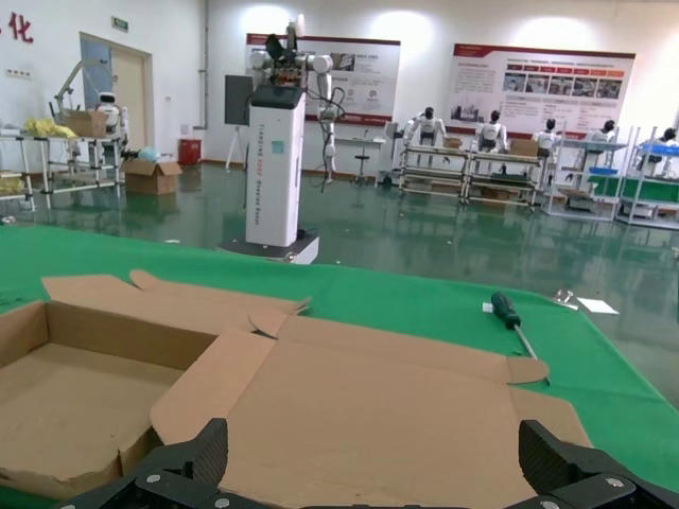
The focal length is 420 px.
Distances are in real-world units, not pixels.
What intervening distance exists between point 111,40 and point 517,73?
5.53 meters

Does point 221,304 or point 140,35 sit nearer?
point 221,304

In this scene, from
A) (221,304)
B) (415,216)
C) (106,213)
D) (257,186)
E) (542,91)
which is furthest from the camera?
(542,91)

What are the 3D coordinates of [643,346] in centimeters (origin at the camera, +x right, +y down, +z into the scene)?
(171.7, 50.8, 234.0)

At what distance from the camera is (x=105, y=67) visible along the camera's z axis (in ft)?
17.63

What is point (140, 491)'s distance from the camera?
0.10 meters

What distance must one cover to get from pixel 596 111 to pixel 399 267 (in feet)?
15.10

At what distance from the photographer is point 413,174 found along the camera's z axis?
609.2 cm

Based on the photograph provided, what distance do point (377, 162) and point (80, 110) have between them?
13.030 feet

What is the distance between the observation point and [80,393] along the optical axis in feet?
1.33

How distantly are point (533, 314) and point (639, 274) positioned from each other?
3.67 metres

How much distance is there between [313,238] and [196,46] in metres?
5.32

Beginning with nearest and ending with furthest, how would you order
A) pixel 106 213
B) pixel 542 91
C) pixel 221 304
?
pixel 221 304 → pixel 106 213 → pixel 542 91

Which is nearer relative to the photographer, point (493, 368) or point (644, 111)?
point (493, 368)

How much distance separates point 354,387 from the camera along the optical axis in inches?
16.35

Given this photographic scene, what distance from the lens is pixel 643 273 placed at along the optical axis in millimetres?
3625

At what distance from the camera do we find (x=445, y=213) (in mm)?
5237

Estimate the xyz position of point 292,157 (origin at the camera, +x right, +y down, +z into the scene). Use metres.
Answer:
(-0.293, -0.591, 2.466)

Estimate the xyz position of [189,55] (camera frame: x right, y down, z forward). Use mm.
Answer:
(-2397, -3171, 6485)

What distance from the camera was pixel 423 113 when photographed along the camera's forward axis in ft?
19.73

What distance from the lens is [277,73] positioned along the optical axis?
2.51 meters

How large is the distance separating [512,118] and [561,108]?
678 mm
